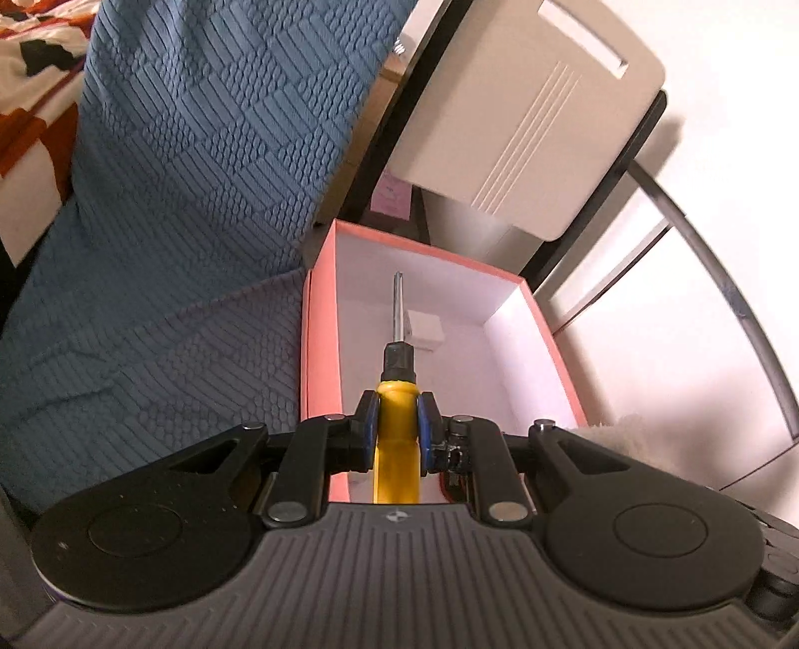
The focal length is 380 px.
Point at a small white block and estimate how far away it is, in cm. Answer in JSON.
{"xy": [423, 327], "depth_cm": 51.3}
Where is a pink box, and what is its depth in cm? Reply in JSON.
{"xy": [498, 366], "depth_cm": 56.8}
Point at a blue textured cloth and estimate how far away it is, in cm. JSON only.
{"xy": [154, 325], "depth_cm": 35.7}
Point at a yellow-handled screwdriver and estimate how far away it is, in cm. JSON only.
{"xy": [398, 424], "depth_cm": 13.2}
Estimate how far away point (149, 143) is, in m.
0.34
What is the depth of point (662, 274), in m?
0.44
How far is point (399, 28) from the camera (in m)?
0.31
